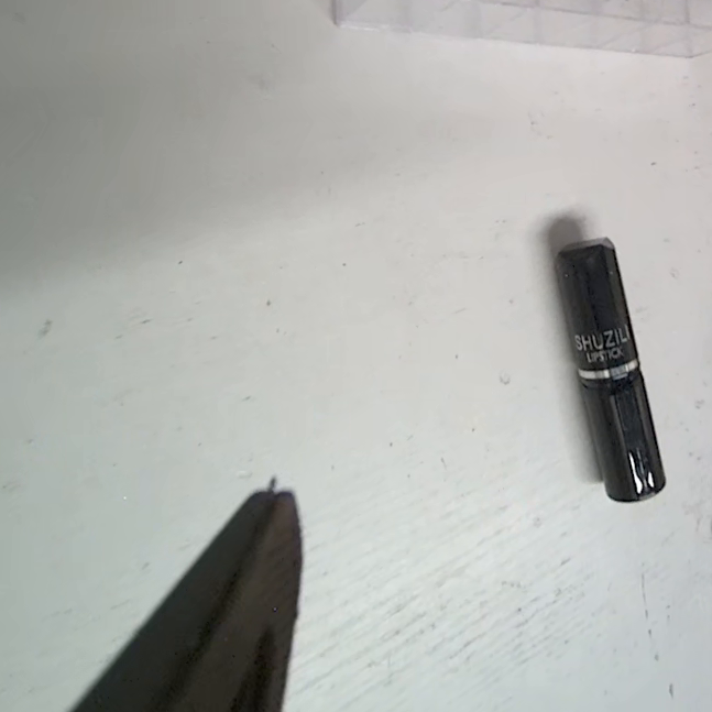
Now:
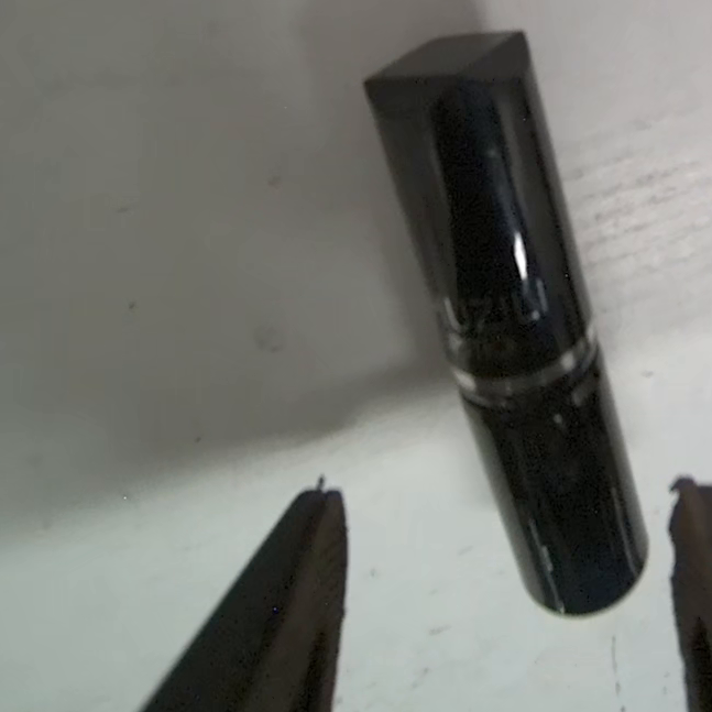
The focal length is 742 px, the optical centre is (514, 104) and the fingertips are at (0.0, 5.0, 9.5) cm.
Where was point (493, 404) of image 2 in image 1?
[601, 381]
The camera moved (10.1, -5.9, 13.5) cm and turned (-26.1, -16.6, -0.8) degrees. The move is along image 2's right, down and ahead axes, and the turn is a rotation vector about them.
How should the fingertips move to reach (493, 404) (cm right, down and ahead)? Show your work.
Match in image 1: (601, 381)
Lens distortion: small
Without the rotation = (601, 381) rotated by (26.1, 16.6, 0.8) degrees = (822, 39)
Shift in y = 39 - 404 = -365 px
Pixels from centre = 39 - 104 = -65 px
Depth = (focal length * move down - pixels from centre * move ahead) / shift = (742 * (-5.9) - (-65) * 13.5) / (-365) = (-4377.8 - (-877.5)) / (-365) = -3500.3 / (-365) = 9.6 cm
Right of the camera ≈ -0.3 cm
Down from the camera ≈ 3.6 cm
Offset = (right, down, depth) - fingertips = (-0.3, 3.6, 9.6) - (0.0, 5.0, 9.5) = (-0.3, -1.4, 0.1) cm
Is that point where the fingertips would close? maybe
